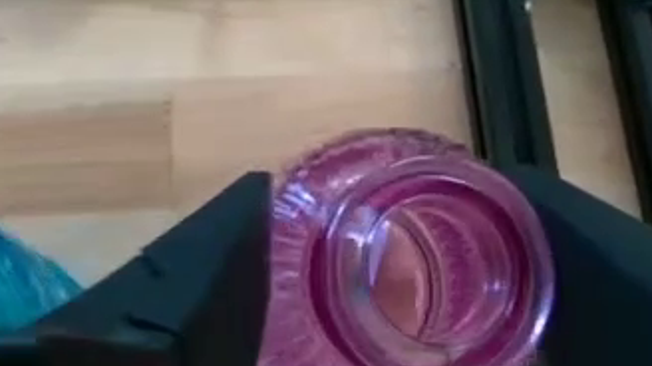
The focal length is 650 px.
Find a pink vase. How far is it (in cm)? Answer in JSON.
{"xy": [408, 249], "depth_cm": 8.8}
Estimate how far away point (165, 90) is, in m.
0.217
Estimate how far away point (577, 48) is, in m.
0.221
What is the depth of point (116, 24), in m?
0.223
